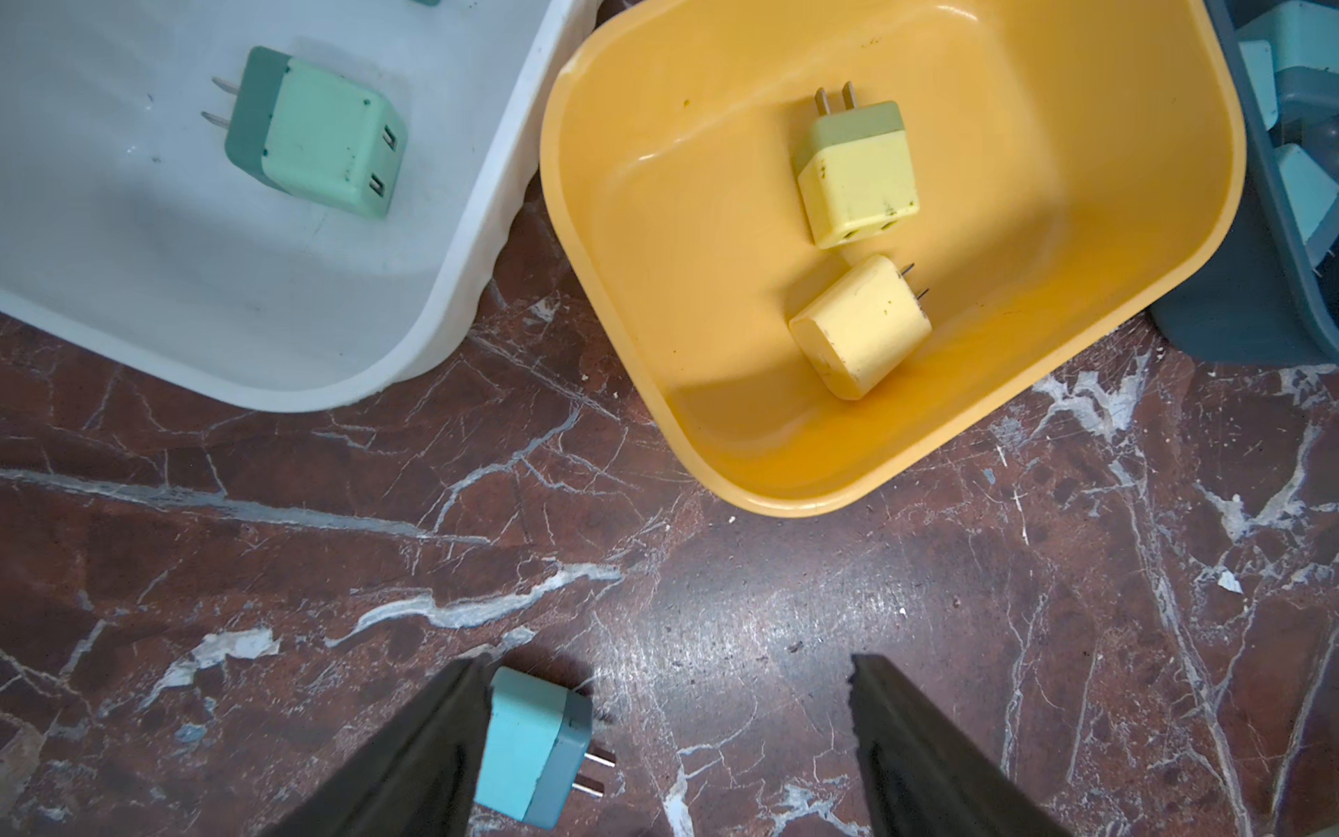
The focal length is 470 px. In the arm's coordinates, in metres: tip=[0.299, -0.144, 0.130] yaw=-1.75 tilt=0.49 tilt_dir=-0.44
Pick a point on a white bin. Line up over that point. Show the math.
White bin: at (262, 298)
Where the gripper would land: (632, 536)
Error right in the picture ≈ -0.150 m
Error up in the picture ≈ 0.097 m
Picture right, in the arm's axes = (cos(yaw), sin(yaw)) = (cos(-1.75), sin(-1.75)) = (-0.178, -0.984)
Picture up, in the arm's axes = (-sin(yaw), cos(yaw)) = (0.984, -0.178)
Move = error right · picture right + error up · picture up = -0.150 · (-0.178, -0.984) + 0.097 · (0.984, -0.178) = (0.122, 0.130) m
Goal = tip + move = (0.299, -0.144) + (0.122, 0.130) = (0.421, -0.014) m
Length of the move = √(0.122² + 0.130²) = 0.178 m
Lined up before the move (within 0.02 m)? 0.178 ≥ 0.02, so no
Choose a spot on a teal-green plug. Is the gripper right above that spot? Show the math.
Teal-green plug: at (318, 134)
Where the gripper would land: (632, 536)
Error right in the picture ≈ -0.114 m
Error up in the picture ≈ 0.146 m
Picture right, in the arm's axes = (cos(yaw), sin(yaw)) = (cos(-1.75), sin(-1.75)) = (-0.178, -0.984)
Picture up, in the arm's axes = (-sin(yaw), cos(yaw)) = (0.984, -0.178)
Move = error right · picture right + error up · picture up = -0.114 · (-0.178, -0.984) + 0.146 · (0.984, -0.178) = (0.164, 0.086) m
Goal = tip + move = (0.299, -0.144) + (0.164, 0.086) = (0.463, -0.058) m
Length of the move = √(0.164² + 0.086²) = 0.185 m
Lined up (within 0.02 m)? 0.185 ≥ 0.02, so no
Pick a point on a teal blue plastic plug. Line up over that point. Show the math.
Teal blue plastic plug: at (537, 748)
Where the gripper would land: (632, 536)
Error right in the picture ≈ -0.040 m
Error up in the picture ≈ -0.071 m
Picture right, in the arm's axes = (cos(yaw), sin(yaw)) = (cos(-1.75), sin(-1.75)) = (-0.178, -0.984)
Picture up, in the arm's axes = (-sin(yaw), cos(yaw)) = (0.984, -0.178)
Move = error right · picture right + error up · picture up = -0.040 · (-0.178, -0.984) + (-0.071) · (0.984, -0.178) = (-0.063, 0.052) m
Goal = tip + move = (0.299, -0.144) + (-0.063, 0.052) = (0.236, -0.092) m
Length of the move = √((-0.063)² + 0.052²) = 0.082 m
Lined up before the move (within 0.02 m)? 0.082 ≥ 0.02, so no
